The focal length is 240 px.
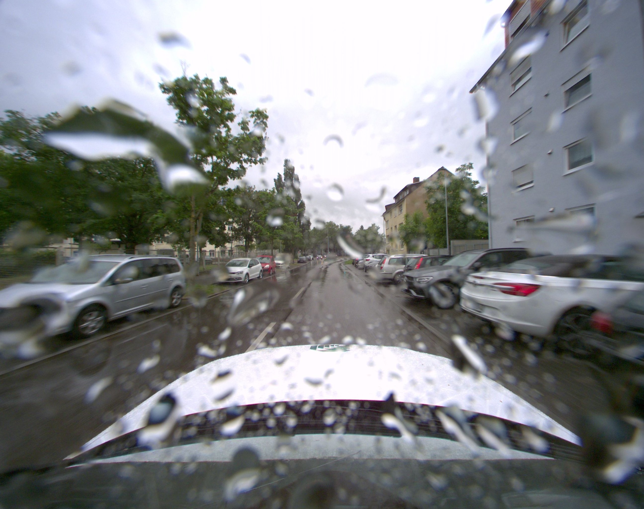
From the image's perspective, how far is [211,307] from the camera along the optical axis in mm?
12743

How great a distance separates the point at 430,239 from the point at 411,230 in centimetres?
274

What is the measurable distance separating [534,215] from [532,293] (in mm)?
11914

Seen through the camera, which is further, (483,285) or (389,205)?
(389,205)

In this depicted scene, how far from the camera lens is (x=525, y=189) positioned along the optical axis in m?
12.9

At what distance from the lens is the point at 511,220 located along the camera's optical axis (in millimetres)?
13944

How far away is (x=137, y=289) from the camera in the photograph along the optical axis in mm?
5986

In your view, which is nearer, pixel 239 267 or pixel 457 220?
pixel 239 267

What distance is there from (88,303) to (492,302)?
7.50 meters

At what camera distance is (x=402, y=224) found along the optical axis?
98.8 feet

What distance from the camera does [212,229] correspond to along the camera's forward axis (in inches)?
1226

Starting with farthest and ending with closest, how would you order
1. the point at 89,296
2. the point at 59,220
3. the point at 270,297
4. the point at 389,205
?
the point at 389,205
the point at 59,220
the point at 270,297
the point at 89,296

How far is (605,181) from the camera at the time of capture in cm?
914

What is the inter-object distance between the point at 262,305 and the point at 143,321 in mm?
2963

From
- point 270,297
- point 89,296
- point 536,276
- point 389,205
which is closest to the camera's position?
point 536,276

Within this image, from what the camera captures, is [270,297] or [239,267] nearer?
[270,297]

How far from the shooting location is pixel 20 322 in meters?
4.12

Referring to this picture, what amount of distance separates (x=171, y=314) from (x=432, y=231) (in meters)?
22.3

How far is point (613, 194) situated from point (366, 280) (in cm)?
1037

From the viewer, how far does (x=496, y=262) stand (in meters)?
4.05

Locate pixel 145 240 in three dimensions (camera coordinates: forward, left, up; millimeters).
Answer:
(16272, 12190, 830)

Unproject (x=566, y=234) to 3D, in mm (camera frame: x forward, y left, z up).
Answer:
(10733, -10680, 794)

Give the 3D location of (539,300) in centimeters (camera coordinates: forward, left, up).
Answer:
(357, -315, -69)
